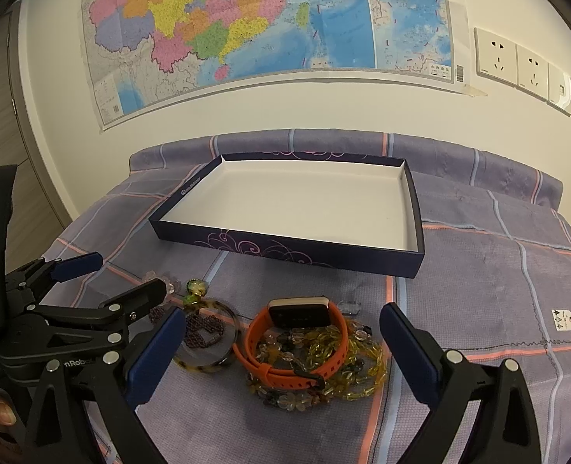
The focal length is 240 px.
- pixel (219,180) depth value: 0.37 meters
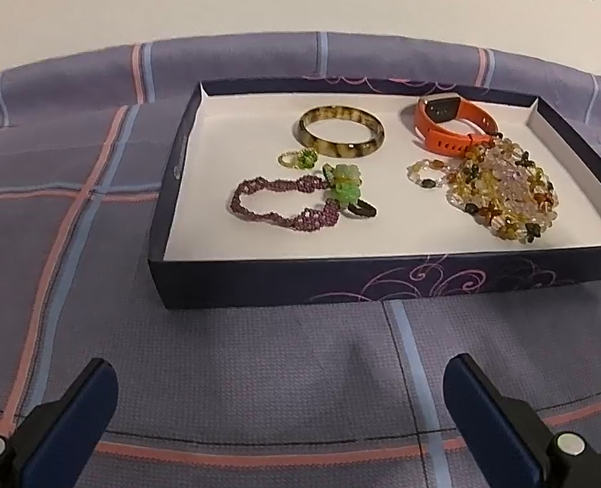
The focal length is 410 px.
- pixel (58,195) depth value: 0.23 meters
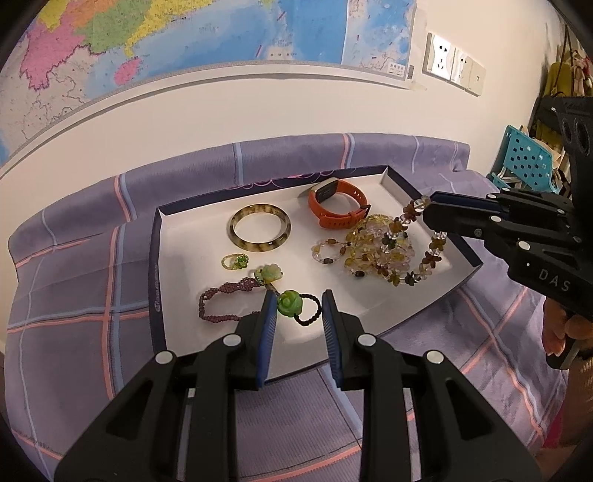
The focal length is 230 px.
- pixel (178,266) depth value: 0.19 meters
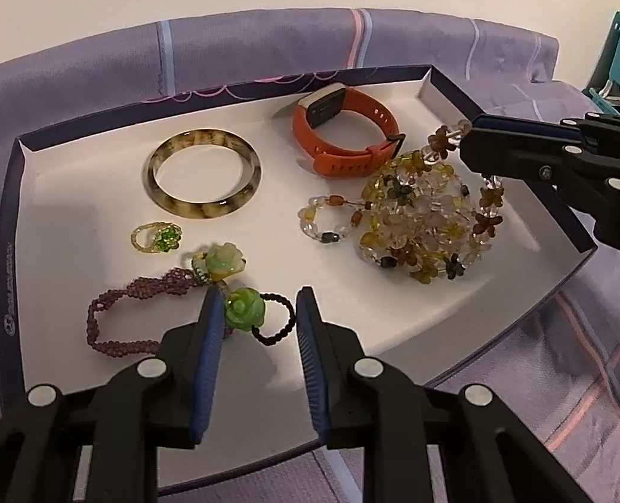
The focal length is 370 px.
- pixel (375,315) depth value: 0.17 meters
